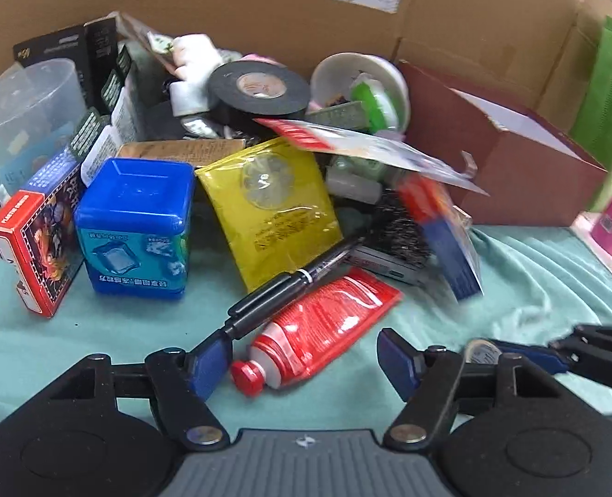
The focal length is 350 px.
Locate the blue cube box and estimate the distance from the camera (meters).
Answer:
(136,224), 0.136 meters

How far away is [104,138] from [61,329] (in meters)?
0.109

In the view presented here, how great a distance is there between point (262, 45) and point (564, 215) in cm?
43.8

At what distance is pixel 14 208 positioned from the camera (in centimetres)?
11.2

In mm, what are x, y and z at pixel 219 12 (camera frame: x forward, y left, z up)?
(280, 87, 238)

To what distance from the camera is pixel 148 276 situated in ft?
0.512

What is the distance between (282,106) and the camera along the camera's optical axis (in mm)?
222

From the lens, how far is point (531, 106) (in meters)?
0.481

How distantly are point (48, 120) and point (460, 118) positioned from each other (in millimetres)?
324

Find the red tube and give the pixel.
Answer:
[319,331]

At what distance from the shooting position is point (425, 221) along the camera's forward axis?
19.5cm

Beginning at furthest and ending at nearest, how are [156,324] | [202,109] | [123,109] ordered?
[202,109] → [123,109] → [156,324]

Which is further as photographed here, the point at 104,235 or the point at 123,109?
the point at 123,109

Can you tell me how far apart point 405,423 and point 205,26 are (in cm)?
36.6

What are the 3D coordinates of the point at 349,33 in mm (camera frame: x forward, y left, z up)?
(331, -49, 242)

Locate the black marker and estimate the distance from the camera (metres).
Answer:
(292, 285), 0.164 metres

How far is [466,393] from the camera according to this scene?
87mm

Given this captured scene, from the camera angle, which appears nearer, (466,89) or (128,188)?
(128,188)

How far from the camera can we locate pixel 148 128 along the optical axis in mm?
243

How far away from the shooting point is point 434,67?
38.9 centimetres
